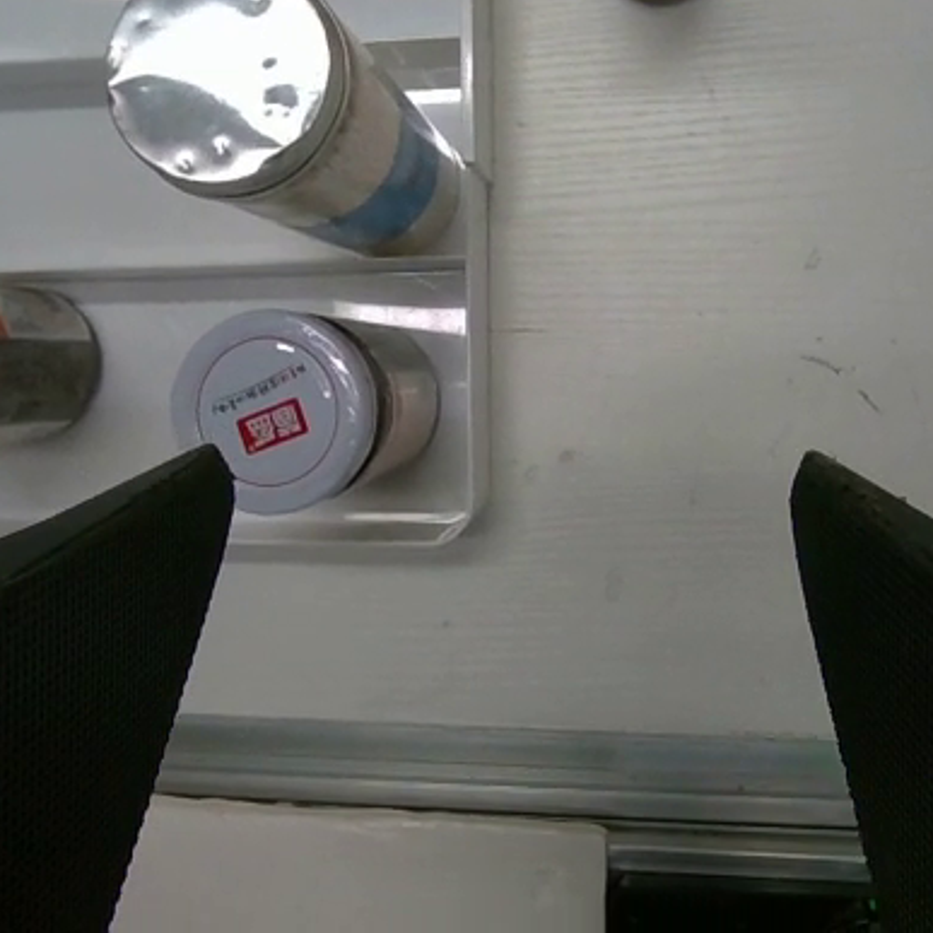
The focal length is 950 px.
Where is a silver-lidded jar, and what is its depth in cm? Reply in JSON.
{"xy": [244, 90], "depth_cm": 22.3}
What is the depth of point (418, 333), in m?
0.373
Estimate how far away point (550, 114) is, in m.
0.371
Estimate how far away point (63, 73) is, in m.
0.379
